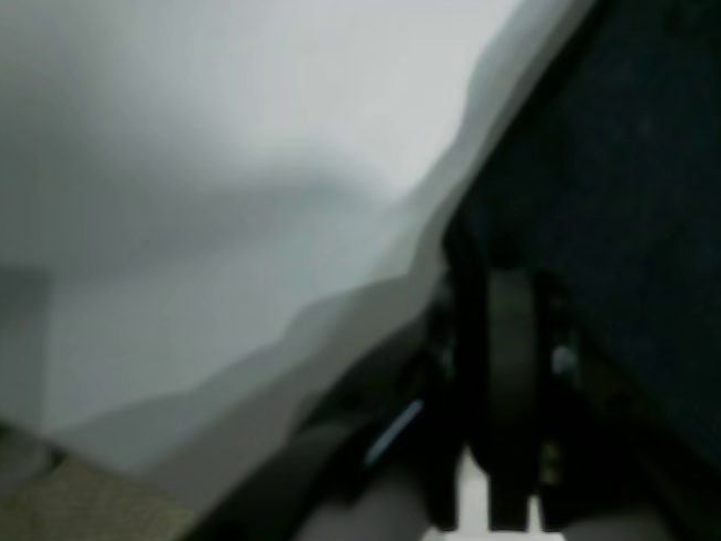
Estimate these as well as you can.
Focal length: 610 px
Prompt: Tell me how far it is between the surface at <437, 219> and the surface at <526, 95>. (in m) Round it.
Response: Close to 0.03 meters.

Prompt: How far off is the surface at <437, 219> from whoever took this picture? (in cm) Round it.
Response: The camera is 12 centimeters from the surface at <437, 219>.

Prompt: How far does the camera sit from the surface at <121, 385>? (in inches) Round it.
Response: Around 5 inches.

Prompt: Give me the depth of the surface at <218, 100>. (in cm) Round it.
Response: The surface at <218, 100> sits about 12 centimeters away.

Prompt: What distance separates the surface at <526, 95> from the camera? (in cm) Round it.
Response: 12 centimeters from the camera.

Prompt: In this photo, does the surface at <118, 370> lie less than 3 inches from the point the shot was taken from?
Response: nope

